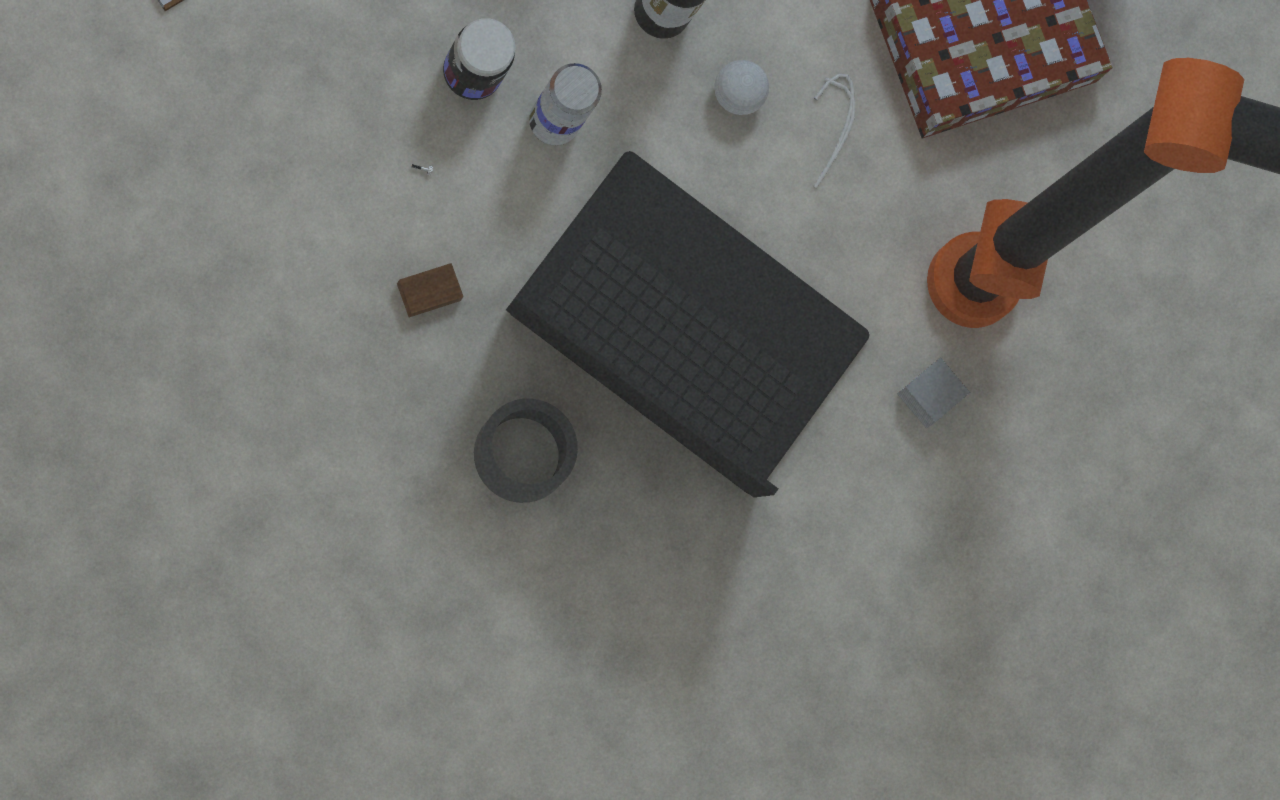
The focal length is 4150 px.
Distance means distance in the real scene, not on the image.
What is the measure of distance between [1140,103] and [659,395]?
623 mm

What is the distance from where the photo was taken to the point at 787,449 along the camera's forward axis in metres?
4.25

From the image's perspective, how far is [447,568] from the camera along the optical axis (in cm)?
416.8

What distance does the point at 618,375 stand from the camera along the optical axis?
158.69 inches

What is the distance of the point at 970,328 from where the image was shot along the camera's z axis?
4320mm

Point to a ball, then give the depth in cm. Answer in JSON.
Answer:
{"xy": [741, 87], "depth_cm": 426.4}

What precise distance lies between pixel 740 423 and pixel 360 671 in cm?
46.7

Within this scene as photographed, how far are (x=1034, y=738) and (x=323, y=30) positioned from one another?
102.8 cm

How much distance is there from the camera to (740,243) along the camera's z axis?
168.41 inches

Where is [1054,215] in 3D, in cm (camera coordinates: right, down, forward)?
(39.6, -17.6, 396.5)

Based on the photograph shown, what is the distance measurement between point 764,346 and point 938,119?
29.8 cm

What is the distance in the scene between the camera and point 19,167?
416.2 centimetres

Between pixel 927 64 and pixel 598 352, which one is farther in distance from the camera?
pixel 927 64

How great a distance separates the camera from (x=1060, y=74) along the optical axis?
14.195ft

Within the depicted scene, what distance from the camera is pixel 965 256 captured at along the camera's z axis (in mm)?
4258

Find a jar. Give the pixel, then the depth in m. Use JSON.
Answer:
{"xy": [479, 59], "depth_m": 4.167}

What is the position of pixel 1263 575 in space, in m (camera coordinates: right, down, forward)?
(0.651, 0.183, 4.330)
